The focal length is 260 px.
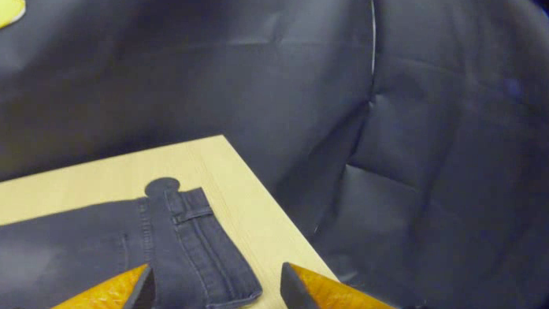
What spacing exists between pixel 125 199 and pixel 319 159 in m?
0.490

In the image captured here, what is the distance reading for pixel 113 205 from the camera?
0.274 m

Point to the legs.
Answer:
[9, 268]

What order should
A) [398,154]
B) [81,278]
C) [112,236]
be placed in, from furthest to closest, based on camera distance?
[398,154], [112,236], [81,278]

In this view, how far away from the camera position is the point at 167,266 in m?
0.201

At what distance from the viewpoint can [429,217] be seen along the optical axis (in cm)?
62.5

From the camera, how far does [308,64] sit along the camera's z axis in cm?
52.4

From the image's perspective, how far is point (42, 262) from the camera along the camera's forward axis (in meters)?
0.170

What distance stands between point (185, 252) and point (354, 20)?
62.9 cm

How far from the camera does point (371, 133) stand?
0.669m

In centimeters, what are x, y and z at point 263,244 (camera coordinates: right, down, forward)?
(-0.8, 10.7, 25.1)

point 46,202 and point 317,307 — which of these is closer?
point 317,307

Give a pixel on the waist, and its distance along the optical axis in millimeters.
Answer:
(202, 255), 218 millimeters

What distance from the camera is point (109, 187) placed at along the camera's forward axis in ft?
1.106

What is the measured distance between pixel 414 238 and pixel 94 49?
967 millimetres

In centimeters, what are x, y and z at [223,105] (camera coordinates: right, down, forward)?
(-10.1, -11.5, 49.8)

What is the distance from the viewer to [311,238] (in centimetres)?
90.2

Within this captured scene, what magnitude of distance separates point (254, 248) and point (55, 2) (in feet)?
1.746

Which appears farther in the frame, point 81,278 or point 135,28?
point 135,28
